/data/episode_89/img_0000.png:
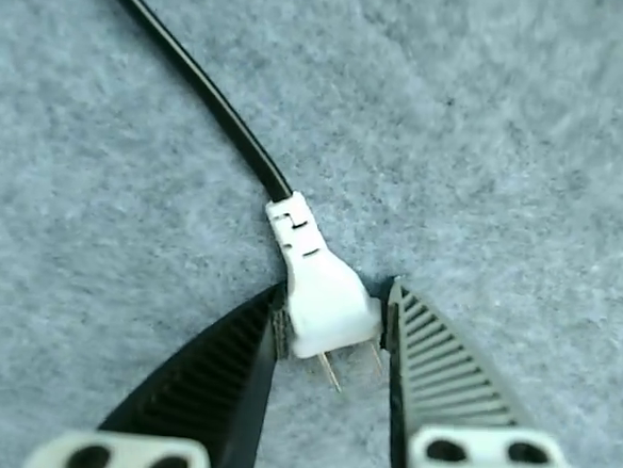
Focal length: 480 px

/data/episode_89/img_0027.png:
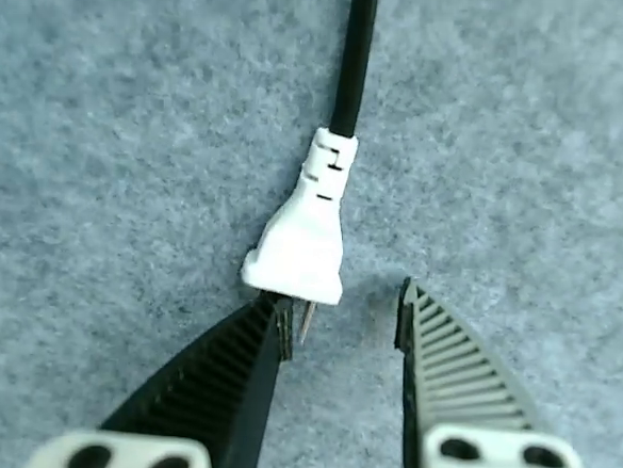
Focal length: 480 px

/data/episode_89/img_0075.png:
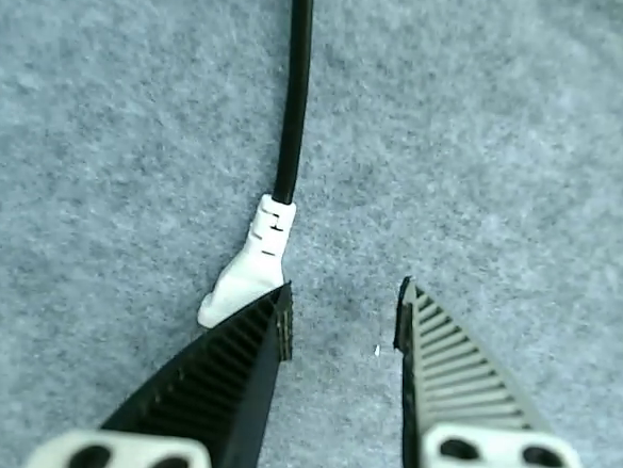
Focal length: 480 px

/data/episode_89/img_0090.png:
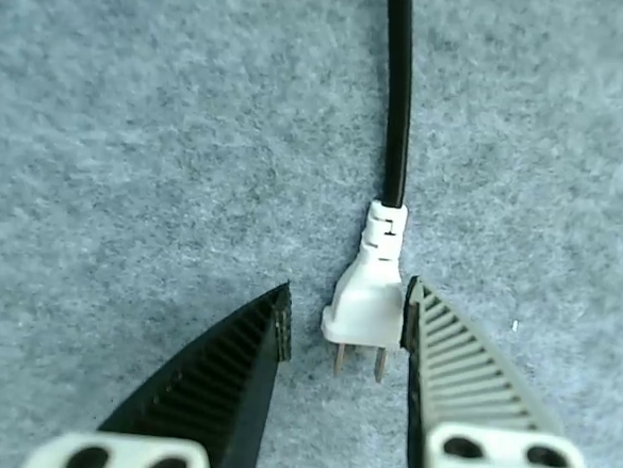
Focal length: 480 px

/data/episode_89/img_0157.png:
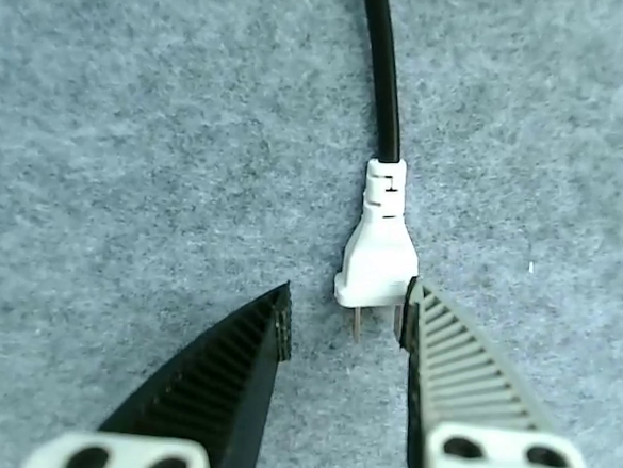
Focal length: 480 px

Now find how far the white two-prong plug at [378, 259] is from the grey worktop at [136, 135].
about 2.7 inches

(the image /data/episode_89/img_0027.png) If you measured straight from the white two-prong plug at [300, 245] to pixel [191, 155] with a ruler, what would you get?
about 1.3 inches

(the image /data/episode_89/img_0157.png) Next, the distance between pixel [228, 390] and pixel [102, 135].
about 2.6 inches

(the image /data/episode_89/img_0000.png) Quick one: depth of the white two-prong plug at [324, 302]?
about 4.7 inches

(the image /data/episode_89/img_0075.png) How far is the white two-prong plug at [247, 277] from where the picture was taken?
about 5.3 inches

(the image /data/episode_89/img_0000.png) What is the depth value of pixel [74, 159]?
about 4.3 inches

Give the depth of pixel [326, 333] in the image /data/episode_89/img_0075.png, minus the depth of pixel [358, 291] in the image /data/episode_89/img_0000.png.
1.0 inches

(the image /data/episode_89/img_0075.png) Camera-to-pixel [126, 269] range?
about 5.4 inches

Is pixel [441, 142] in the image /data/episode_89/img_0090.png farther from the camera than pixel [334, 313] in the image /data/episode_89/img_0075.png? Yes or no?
no

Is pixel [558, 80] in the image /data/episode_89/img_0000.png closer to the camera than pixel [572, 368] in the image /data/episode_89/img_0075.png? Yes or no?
yes

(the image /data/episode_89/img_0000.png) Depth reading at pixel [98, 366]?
about 5.3 inches

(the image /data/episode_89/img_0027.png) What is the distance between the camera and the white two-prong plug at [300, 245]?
about 4.4 inches

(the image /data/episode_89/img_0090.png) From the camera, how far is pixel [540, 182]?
about 4.8 inches

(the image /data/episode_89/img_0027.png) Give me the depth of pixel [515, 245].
about 4.7 inches

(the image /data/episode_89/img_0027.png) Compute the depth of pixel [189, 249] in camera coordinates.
about 4.8 inches

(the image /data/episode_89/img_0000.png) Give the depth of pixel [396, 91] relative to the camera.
about 4.1 inches

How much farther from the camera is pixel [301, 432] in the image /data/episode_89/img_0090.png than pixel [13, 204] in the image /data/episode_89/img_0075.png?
1.3 inches

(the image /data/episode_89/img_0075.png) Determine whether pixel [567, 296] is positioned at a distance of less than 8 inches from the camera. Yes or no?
yes

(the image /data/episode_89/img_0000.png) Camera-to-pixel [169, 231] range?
about 4.6 inches

